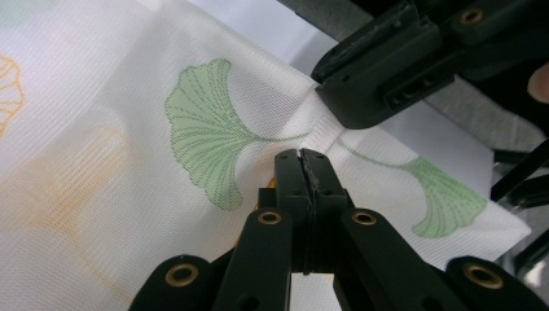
Checking point <184, 62> against point <86, 281>, the one with less depth is point <86, 281>.
Taking depth into account, point <145, 104> and point <202, 239> are 0.054 meters apart.
As the crow flies, point <100, 183> to point <184, 62> is 0.056 meters.
Point <146, 42> has a depth from the camera of 0.115 meters.
